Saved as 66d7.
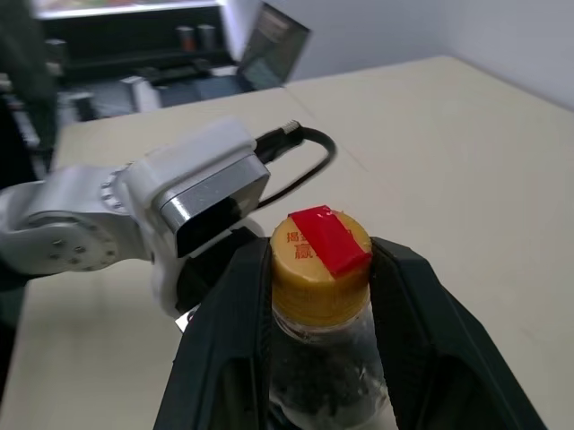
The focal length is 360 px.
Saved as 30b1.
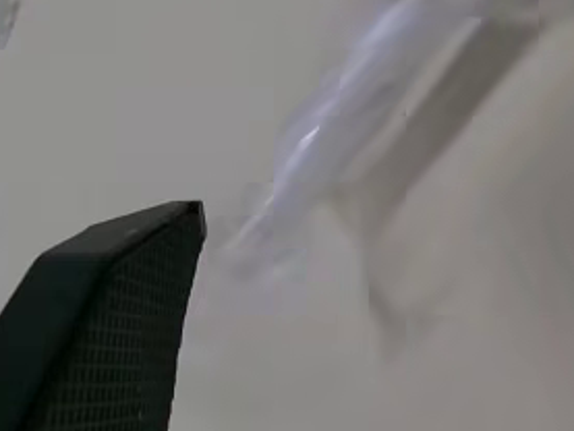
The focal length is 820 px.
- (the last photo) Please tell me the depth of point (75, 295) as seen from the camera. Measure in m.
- 0.073 metres
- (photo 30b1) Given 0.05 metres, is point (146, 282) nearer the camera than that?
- no
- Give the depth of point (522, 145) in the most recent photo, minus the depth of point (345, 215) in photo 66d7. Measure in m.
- 0.061 metres
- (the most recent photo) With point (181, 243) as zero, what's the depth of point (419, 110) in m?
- 0.089 metres
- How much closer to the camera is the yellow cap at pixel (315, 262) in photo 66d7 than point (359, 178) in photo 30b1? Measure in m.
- 0.115 metres
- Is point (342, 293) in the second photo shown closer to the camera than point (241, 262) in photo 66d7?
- no
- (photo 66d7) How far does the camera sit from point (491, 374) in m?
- 0.058 metres
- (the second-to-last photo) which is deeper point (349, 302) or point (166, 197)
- point (166, 197)
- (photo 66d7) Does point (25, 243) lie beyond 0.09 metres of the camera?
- yes
